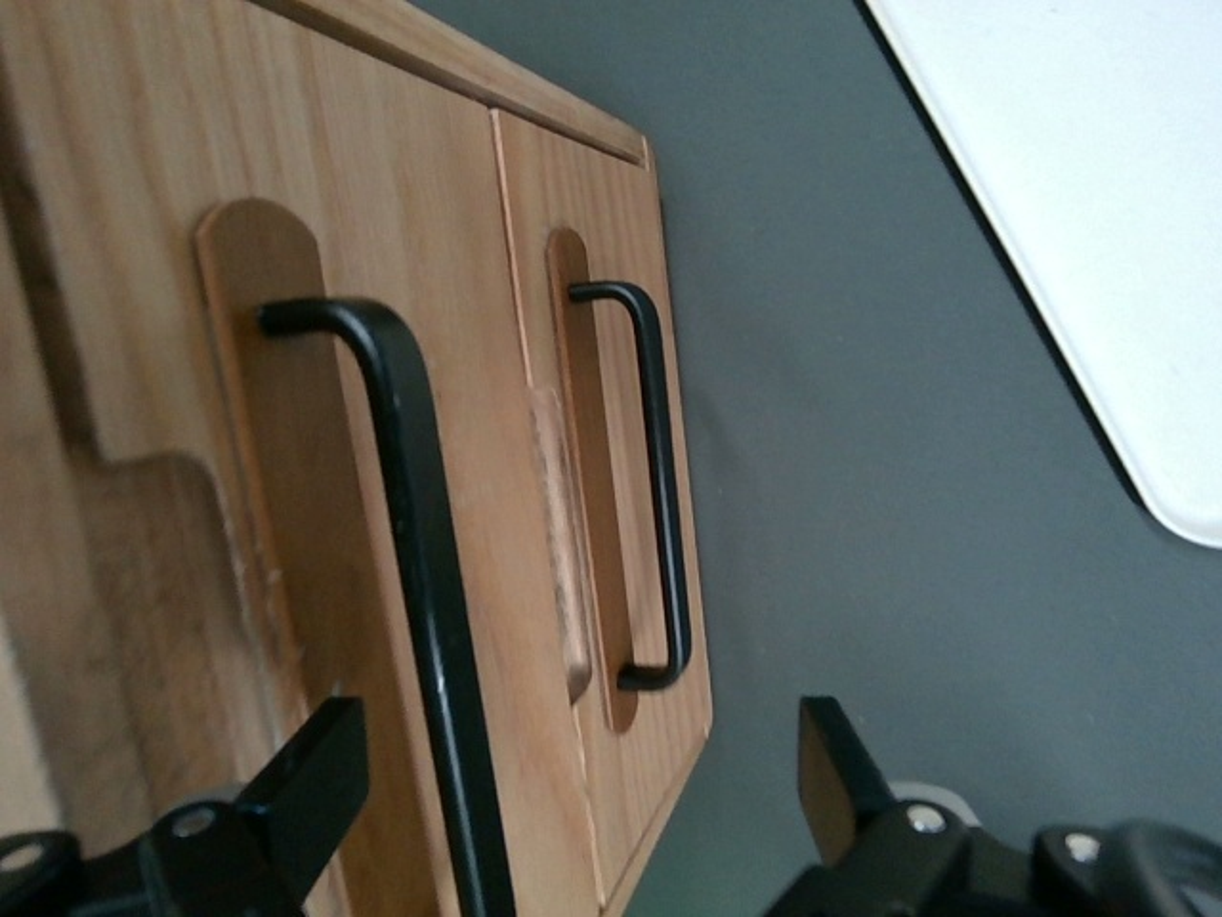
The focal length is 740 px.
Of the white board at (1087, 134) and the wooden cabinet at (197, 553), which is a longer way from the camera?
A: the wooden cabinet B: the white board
B: the white board

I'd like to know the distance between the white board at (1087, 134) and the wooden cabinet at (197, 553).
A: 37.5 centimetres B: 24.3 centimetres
A: 37.5 centimetres

